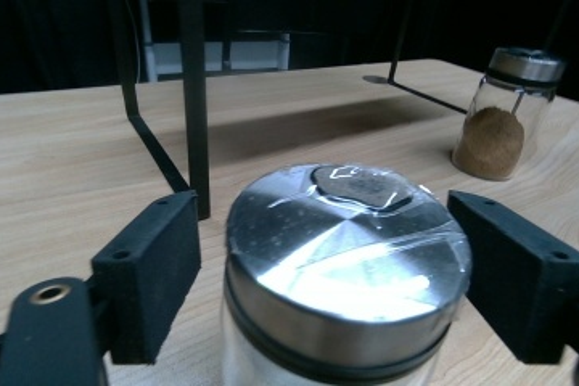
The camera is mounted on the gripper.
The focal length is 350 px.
How far is the jar at column 515, row 95 away from the lid at column 520, row 63?
A) 2.2 centimetres B) 1.0 centimetres
A
How long would the jar at column 515, row 95 be if I held it up to a ruler?
A) 9.5 centimetres B) 4.6 centimetres
A
